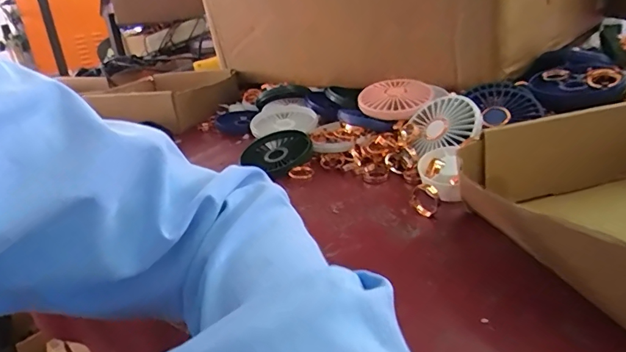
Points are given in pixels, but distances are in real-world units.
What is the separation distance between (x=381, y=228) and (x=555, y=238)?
0.520ft

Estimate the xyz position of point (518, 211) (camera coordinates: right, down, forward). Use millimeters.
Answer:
(122, 21, 275)

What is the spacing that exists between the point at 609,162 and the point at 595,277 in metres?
0.229

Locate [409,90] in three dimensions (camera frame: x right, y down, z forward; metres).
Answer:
(0.117, -0.103, 0.561)

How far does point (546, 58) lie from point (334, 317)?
587 mm

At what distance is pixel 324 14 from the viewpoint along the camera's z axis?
2.351 feet

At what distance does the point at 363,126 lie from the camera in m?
0.552

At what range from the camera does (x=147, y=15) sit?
1.211m

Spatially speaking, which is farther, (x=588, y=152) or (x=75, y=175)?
(x=588, y=152)

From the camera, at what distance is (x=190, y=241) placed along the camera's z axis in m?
0.250

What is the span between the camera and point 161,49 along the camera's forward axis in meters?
1.198

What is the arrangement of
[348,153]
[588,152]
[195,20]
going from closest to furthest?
[588,152] < [348,153] < [195,20]

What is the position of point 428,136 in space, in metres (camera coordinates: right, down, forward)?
(0.124, -0.042, 0.497)

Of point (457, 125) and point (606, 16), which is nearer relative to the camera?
point (457, 125)

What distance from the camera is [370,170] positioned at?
496 mm

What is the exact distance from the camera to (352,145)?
1.745 ft

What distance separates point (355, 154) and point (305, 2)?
324 millimetres

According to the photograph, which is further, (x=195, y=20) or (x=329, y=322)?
(x=195, y=20)

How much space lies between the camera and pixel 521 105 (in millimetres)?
489

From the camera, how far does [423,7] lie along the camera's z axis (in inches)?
23.02

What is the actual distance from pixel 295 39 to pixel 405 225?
486 millimetres

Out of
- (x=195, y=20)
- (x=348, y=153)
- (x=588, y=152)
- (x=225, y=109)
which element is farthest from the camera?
(x=195, y=20)

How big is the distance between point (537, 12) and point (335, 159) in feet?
1.200
